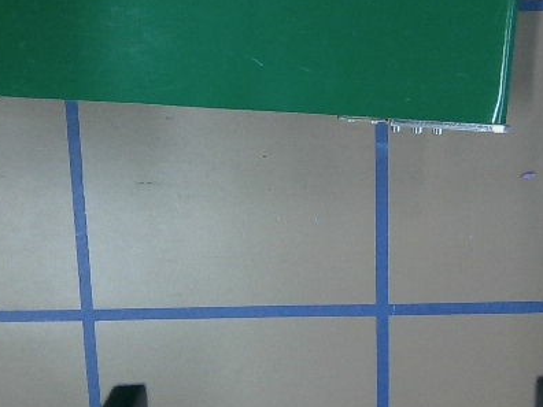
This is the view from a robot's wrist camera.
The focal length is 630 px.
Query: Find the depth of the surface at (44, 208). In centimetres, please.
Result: 53.1 centimetres
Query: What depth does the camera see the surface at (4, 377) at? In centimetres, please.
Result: 57.0 centimetres
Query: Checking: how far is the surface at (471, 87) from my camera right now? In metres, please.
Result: 0.415 metres
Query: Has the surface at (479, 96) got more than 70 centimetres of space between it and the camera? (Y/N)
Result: N
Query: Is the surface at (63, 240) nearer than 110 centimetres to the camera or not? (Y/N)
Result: Y
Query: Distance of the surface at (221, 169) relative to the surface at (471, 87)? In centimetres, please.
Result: 20.6 centimetres
